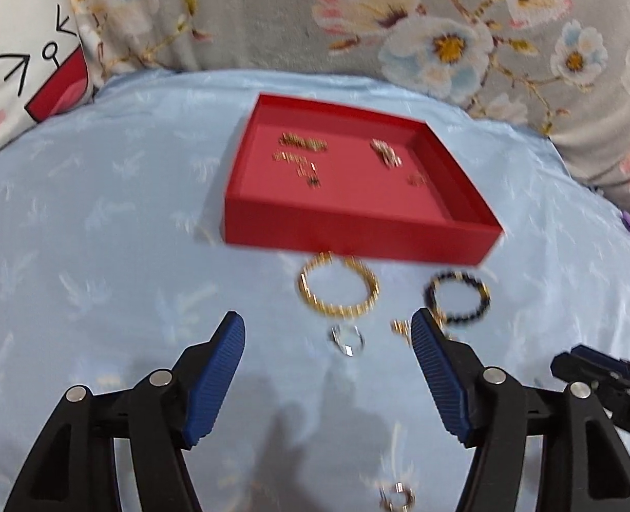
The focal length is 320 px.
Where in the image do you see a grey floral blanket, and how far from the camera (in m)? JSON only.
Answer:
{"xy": [377, 0], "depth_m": 0.390}

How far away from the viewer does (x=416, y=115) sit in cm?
47.9

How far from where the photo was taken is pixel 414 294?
246mm

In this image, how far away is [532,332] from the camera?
0.770 ft

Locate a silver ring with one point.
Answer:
(347,340)

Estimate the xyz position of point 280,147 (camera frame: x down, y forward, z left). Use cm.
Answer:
(-13.2, 37.0, 4.3)

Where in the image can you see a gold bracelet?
[338, 290]

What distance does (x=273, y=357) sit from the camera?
0.617 ft

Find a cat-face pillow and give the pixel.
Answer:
(1,67)

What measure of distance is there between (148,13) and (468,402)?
2.124 feet

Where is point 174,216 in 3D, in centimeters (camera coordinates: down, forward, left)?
(-3.2, 25.6, 12.4)

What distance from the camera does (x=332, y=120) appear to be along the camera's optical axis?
40.5cm

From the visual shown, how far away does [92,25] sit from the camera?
0.371 meters

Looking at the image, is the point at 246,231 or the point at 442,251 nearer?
the point at 246,231

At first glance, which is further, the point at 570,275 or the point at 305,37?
the point at 305,37

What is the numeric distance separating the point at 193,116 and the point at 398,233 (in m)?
0.327

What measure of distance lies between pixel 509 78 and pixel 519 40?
0.093 m

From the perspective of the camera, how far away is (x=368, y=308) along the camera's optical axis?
0.745 feet

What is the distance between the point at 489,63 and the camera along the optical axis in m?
0.465

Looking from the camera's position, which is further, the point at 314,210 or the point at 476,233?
the point at 476,233

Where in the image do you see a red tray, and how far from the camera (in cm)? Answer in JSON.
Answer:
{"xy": [356, 242], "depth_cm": 24.8}

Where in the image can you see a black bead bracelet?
[456,298]

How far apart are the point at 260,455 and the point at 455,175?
0.335 metres
